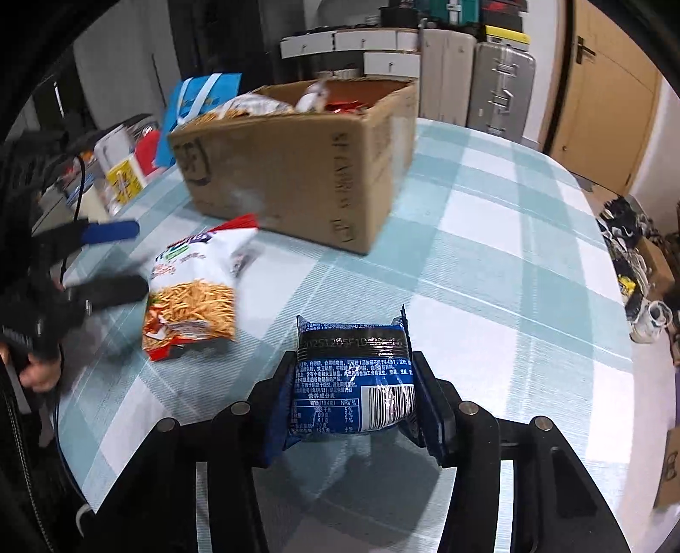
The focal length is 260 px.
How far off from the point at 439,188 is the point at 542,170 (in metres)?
0.25

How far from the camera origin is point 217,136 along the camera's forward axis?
0.578ft

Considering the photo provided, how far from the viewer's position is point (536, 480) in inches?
1.48

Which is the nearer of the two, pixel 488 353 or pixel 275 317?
pixel 488 353

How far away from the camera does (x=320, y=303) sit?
186 mm

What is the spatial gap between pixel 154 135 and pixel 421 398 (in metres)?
1.05

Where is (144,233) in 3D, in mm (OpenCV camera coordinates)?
(-285, -68, 305)

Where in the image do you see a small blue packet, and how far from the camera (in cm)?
(353, 374), 9.4 cm

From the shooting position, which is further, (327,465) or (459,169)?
(459,169)

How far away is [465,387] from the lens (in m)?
0.14

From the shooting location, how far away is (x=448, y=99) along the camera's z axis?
1.57m

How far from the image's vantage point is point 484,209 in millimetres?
248

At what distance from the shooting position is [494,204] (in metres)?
0.26

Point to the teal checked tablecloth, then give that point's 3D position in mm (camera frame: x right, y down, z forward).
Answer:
[491,254], at (133, -21, 205)

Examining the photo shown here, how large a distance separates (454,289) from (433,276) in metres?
0.02

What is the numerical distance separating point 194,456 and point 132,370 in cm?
16.3

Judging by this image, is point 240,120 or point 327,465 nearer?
point 327,465

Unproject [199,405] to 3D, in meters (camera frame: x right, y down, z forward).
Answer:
(-0.094, 0.083, 0.141)

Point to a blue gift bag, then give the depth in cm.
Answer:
[199, 104], 51.8 cm

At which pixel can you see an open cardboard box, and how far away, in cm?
(297, 164), 16.9 cm

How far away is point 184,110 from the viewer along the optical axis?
1.720ft
